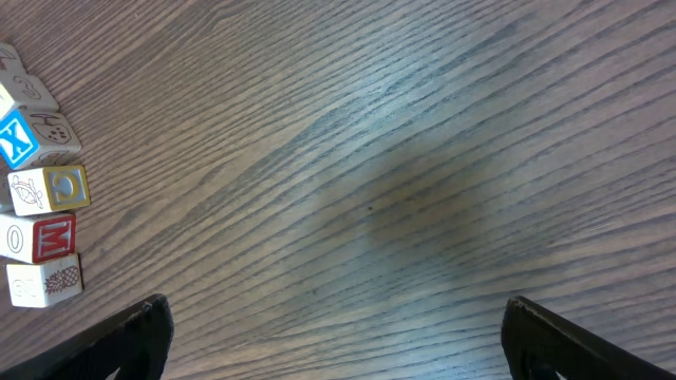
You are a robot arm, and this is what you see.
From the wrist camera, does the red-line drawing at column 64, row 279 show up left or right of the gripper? left
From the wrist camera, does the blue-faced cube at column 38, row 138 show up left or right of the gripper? left
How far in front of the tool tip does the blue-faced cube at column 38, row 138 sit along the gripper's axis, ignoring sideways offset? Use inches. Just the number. 5.5
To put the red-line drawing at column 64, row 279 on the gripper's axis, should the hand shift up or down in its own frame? down
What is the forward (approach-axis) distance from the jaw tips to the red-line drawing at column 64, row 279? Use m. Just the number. 0.124
